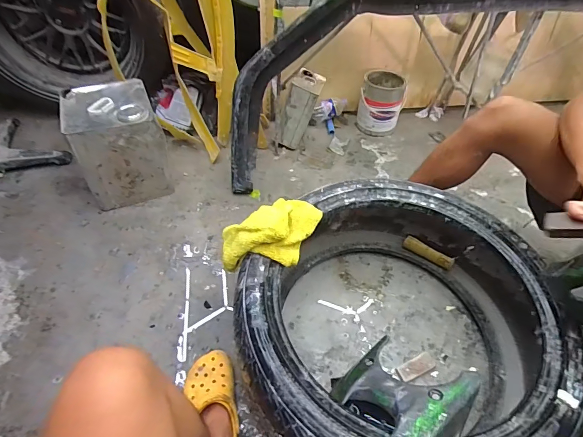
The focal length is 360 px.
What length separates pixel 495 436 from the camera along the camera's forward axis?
553 millimetres

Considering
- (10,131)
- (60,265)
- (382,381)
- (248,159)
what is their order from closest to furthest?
(382,381) → (60,265) → (248,159) → (10,131)

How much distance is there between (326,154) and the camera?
54.83 inches

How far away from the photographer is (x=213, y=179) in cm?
128.8

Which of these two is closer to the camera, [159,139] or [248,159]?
[159,139]

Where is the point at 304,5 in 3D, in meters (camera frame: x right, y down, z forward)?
(0.039, -0.629, 1.054)

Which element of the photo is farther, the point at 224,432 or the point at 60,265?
the point at 60,265

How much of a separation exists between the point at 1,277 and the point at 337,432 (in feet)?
3.311

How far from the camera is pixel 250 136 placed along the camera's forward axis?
1149mm

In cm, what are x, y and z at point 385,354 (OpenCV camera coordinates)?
(22.9, 33.2, 87.0)

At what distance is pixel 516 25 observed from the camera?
1.243 metres

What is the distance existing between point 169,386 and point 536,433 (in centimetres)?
55.7

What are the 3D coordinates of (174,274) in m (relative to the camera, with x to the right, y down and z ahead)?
(-0.330, 0.158, 1.013)

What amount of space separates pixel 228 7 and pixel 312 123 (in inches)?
20.76

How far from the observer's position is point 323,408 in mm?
562

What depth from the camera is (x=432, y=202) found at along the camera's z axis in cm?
88.7

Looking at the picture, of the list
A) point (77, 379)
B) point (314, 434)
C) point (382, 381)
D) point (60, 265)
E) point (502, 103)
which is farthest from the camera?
point (60, 265)

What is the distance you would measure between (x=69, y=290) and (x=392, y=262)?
0.903m

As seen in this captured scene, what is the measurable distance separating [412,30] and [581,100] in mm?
846

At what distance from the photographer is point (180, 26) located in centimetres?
132.0

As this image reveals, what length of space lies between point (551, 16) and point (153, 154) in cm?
163.0

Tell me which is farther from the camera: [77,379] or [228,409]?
[228,409]

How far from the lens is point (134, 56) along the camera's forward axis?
4.511 ft
